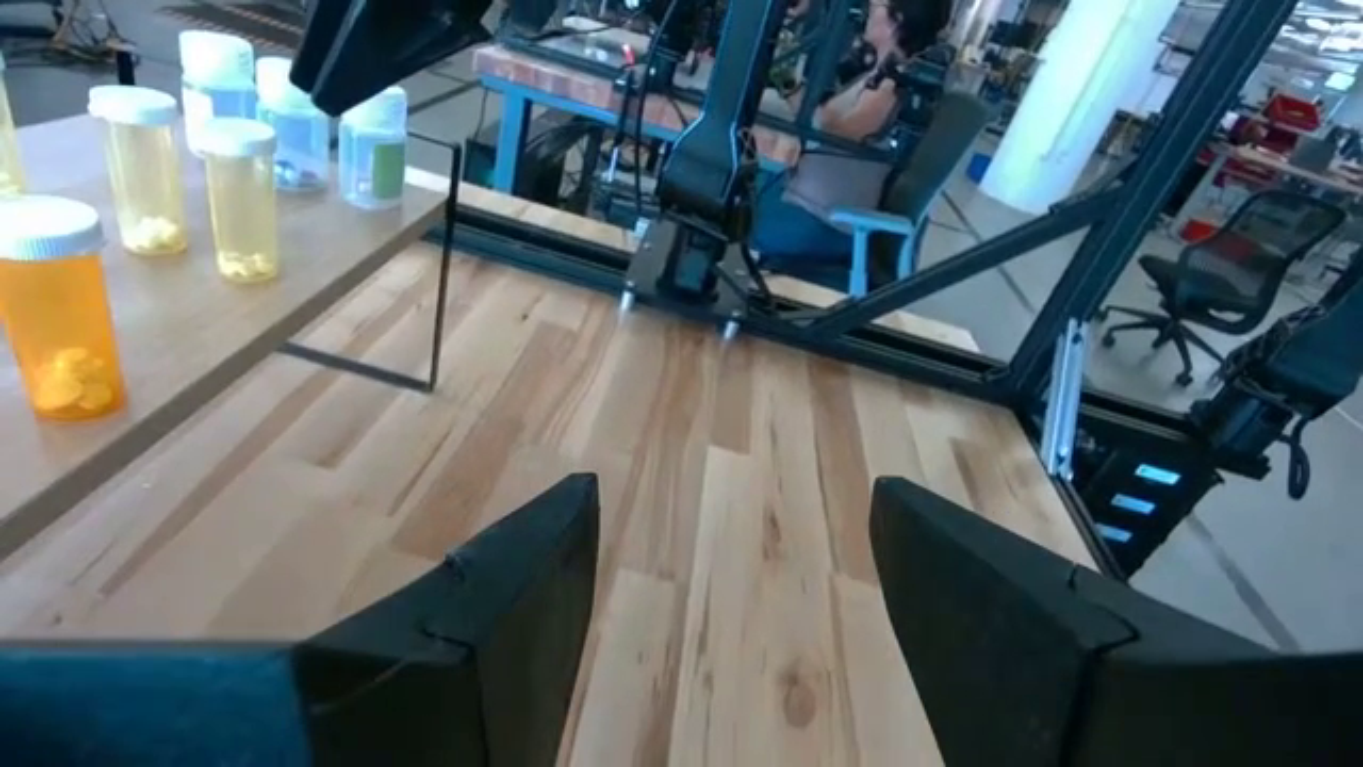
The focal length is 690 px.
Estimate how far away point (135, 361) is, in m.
0.236
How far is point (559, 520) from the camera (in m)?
0.085
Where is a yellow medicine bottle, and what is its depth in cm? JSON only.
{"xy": [139, 116], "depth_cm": 26.4}
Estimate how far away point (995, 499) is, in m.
0.582
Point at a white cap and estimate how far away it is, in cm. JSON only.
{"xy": [50, 224], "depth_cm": 18.3}
